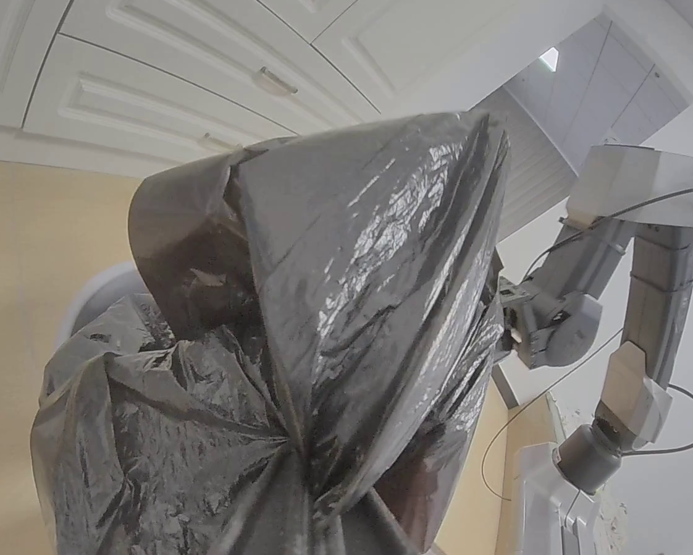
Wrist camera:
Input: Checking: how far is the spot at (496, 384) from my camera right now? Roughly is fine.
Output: 2.23 metres
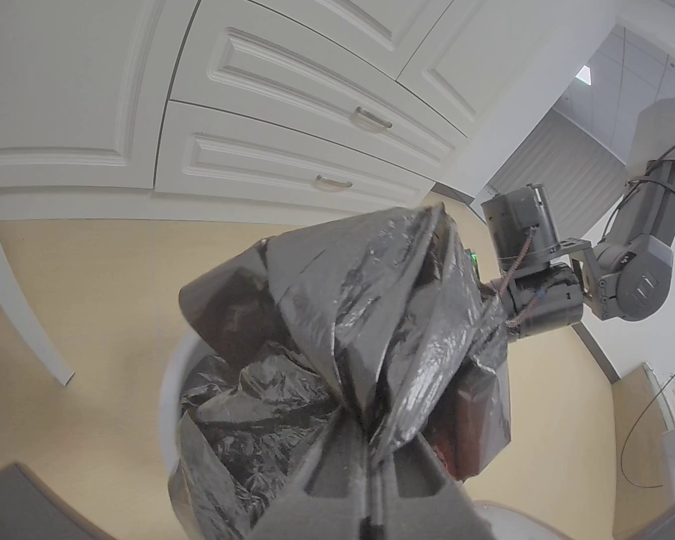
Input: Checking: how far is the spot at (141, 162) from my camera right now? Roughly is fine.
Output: 0.39 metres
